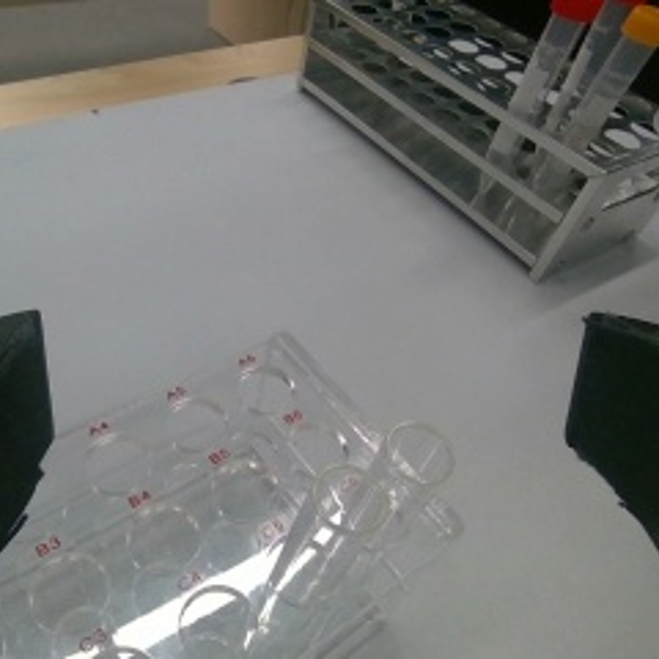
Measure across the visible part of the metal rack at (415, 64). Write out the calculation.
True span: about 25.2 cm
Edges: (308, 40), (646, 219)
Span in the image = sqrt((646 - 308)^2 + (219 - 40)^2) = 382 px
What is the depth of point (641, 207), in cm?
34.0
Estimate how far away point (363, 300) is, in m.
0.31
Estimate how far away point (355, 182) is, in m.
0.39
